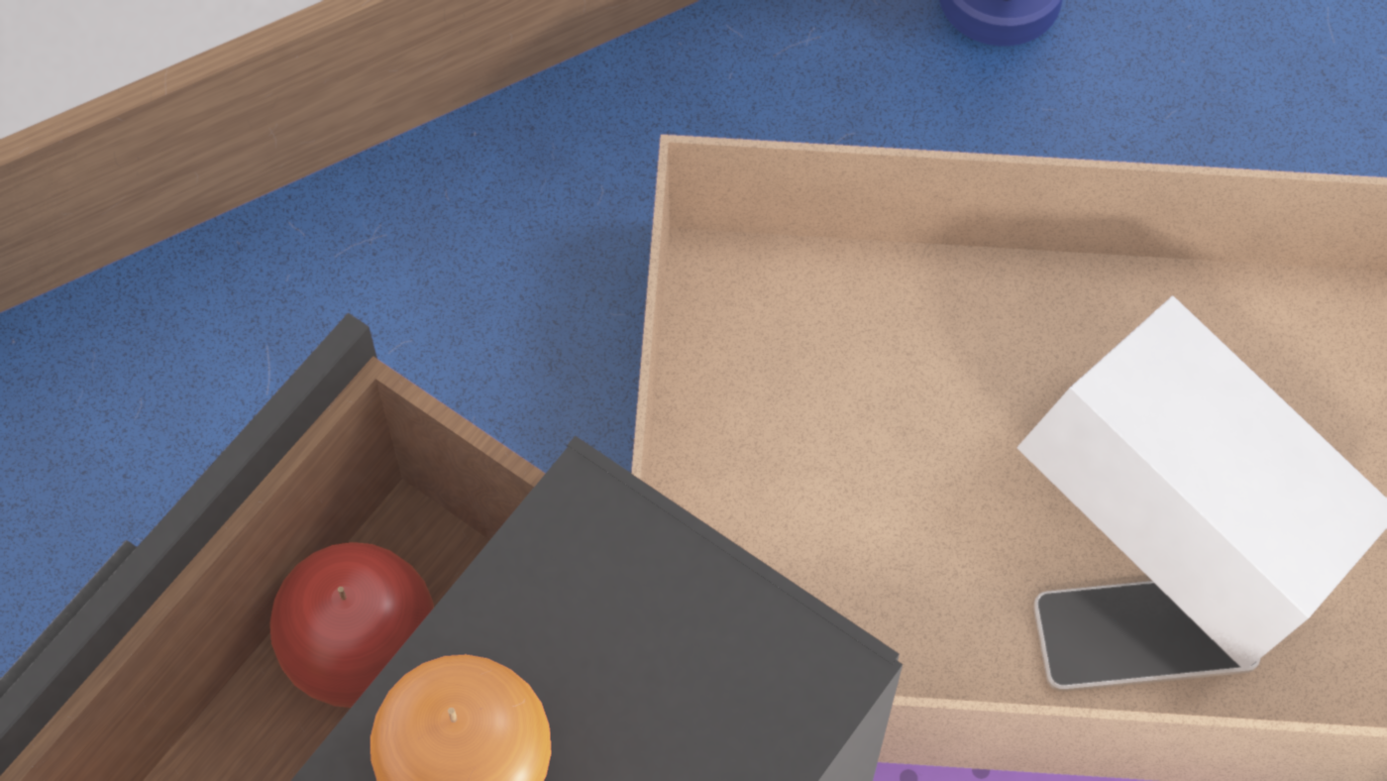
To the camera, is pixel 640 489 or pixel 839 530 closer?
pixel 640 489

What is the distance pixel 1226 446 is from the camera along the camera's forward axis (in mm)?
1502

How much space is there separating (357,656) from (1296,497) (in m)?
0.723

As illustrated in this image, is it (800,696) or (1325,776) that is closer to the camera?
(800,696)

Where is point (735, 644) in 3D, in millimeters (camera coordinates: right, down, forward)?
(17, 103, 937)

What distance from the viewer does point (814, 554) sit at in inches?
62.48

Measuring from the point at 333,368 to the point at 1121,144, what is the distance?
89.5 cm

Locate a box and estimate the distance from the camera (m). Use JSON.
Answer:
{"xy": [1209, 483], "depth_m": 1.478}

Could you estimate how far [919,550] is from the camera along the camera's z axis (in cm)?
158.9

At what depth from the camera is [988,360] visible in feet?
5.425

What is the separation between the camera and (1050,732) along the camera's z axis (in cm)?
144.6

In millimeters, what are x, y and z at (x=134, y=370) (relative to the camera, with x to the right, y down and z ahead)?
(-398, -14, 1650)

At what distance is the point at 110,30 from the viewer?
2.751 metres

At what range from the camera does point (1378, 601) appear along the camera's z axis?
1.574m

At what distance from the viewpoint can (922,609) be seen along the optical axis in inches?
61.80

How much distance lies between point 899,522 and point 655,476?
17.2 centimetres

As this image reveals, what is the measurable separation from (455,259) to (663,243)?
0.564ft
